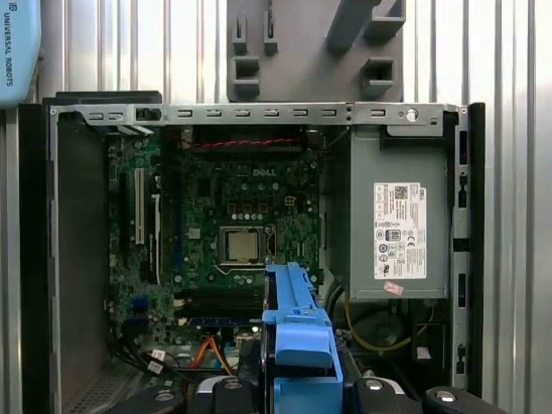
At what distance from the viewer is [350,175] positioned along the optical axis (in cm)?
32.4

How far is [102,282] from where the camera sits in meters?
0.446

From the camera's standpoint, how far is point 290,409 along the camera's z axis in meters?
0.121

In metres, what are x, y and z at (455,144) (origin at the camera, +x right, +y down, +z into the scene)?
(0.140, -0.049, 0.310)

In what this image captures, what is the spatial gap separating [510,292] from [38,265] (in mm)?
505

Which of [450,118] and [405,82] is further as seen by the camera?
[405,82]

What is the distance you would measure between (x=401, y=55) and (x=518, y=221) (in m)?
0.244

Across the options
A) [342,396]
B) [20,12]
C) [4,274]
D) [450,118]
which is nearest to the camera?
[342,396]

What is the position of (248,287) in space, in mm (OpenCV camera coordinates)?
(-32, 93, 462)

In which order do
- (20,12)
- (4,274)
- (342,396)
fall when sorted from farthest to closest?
(4,274) → (20,12) → (342,396)

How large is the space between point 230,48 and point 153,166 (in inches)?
6.44

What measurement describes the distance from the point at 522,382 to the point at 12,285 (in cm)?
63.2

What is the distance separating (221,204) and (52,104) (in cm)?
20.4

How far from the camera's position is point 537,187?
48.0 cm

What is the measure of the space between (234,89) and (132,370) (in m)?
0.333

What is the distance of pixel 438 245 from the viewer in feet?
1.053

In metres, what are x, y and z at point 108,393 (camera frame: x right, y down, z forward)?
(-0.165, 0.183, 0.389)

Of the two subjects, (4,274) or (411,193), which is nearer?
(411,193)

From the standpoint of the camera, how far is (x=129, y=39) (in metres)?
0.467

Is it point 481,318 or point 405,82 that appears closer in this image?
point 481,318

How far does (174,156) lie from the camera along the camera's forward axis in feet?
1.431

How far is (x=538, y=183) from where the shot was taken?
0.480m

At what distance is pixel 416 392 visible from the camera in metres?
0.400
